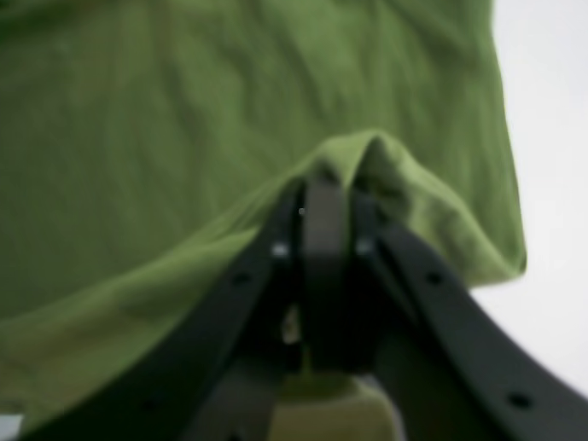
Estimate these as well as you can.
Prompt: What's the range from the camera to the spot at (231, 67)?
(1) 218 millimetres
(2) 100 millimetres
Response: (1)

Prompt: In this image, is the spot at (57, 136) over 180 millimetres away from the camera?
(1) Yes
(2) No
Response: (1)

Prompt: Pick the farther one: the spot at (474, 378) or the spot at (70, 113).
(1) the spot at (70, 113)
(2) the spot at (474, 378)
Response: (1)

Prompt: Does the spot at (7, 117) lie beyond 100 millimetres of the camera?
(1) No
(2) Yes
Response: (2)

